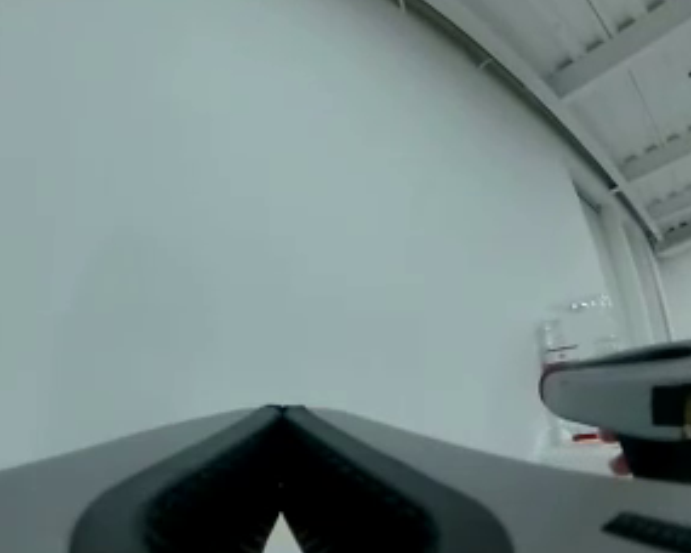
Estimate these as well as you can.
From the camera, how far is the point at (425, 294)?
The point at (425, 294) sits about 90.6 cm away.
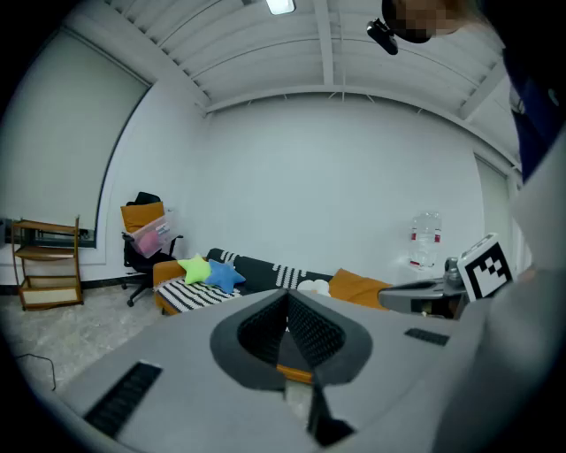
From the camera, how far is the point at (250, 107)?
The point at (250, 107) sits about 155.4 cm away.
